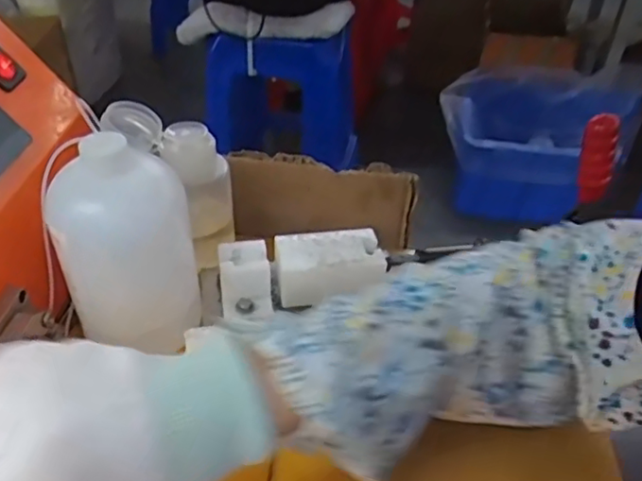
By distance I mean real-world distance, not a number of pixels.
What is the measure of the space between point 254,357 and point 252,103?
137.9cm

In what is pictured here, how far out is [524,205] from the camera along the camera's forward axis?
1.69 m

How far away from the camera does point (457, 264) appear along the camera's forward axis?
324 millimetres

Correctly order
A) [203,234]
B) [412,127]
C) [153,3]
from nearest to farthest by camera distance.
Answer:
1. [203,234]
2. [412,127]
3. [153,3]

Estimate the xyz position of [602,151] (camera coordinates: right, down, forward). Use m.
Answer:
(0.175, -0.055, 0.390)

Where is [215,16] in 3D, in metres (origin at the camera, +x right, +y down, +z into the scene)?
(-0.228, -0.480, 1.324)

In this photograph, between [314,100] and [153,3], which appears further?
[153,3]

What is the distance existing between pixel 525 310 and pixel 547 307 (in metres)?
0.01

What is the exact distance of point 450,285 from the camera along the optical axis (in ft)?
1.01

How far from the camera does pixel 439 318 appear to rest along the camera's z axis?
0.30 m

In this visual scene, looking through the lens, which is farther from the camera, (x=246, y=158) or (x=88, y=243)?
(x=246, y=158)

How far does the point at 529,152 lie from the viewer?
152.2cm

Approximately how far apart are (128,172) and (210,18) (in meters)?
1.09

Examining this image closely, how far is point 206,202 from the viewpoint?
0.46 meters

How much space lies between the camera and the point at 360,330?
281 millimetres

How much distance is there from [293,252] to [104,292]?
0.404 feet

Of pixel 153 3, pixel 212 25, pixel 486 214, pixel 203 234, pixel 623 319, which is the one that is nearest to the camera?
pixel 623 319

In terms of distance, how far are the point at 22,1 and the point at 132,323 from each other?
74.60 inches

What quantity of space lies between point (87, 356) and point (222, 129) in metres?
1.57

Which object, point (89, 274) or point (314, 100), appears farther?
point (314, 100)

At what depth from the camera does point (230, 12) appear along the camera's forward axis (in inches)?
50.95

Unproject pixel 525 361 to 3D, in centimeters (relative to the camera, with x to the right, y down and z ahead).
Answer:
(10.8, 6.4, 32.7)

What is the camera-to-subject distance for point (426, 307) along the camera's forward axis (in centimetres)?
29.8
